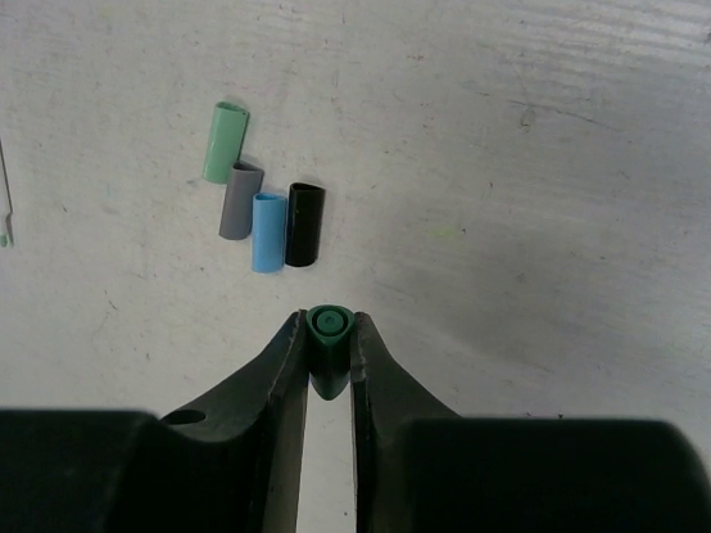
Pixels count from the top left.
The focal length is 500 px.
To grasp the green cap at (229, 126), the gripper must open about 1.2 centimetres.
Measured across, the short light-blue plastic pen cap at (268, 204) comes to 1.2 centimetres.
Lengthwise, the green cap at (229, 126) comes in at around 3.1 centimetres.
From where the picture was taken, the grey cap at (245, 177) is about 19.3 centimetres away.
